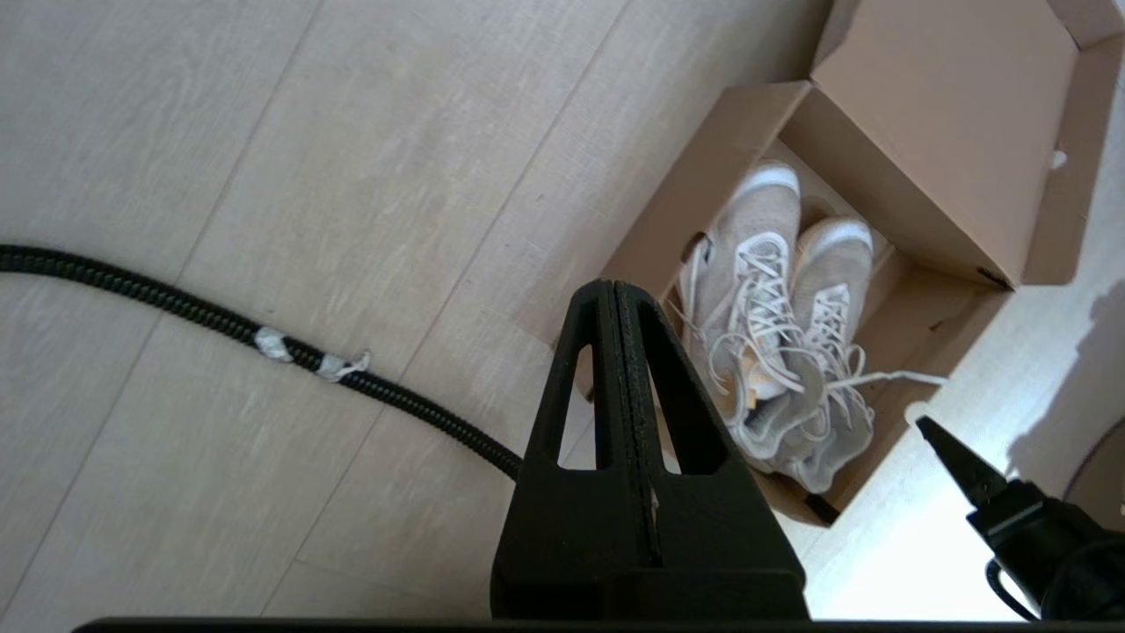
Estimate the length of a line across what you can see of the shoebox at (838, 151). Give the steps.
True size ≈ 38.5 cm
Endpoints: (703, 121), (1087, 207)
Size in the image = √((1087 - 703)² + (207 - 121)²) = 394 px
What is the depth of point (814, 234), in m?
0.573
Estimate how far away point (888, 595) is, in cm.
86.9
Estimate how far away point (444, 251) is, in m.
0.533
